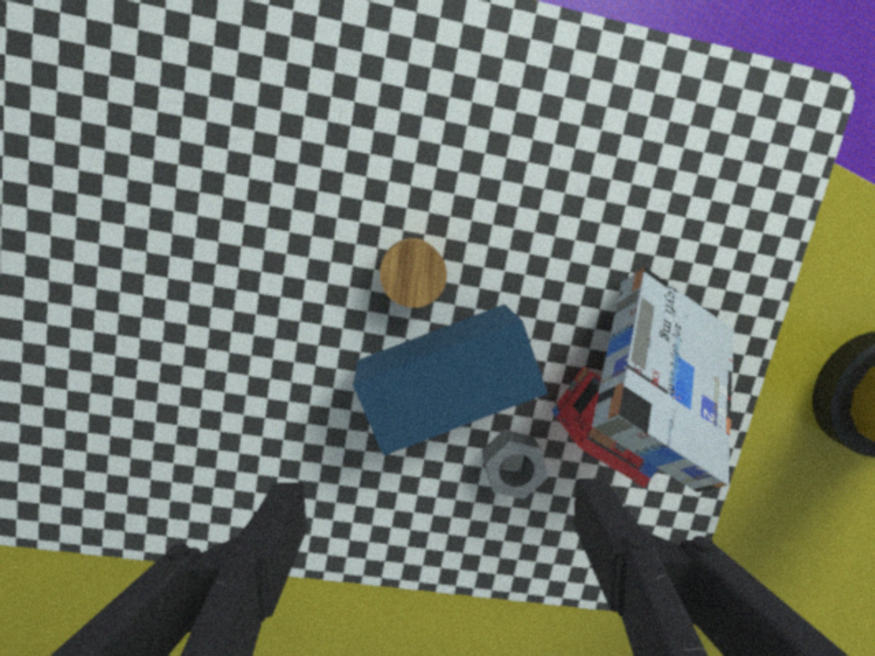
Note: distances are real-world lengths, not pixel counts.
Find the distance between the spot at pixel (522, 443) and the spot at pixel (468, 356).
9.0 centimeters.

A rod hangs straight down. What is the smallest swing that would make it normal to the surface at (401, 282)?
0°.

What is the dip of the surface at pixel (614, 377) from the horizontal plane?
90°.

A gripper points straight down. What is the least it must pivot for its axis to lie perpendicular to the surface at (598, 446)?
0°.

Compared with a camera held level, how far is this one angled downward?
76°.

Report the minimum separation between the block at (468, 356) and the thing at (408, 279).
2.3 centimeters.

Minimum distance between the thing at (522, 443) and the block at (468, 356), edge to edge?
3.7 centimeters.

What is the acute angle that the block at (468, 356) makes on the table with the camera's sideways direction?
20°.

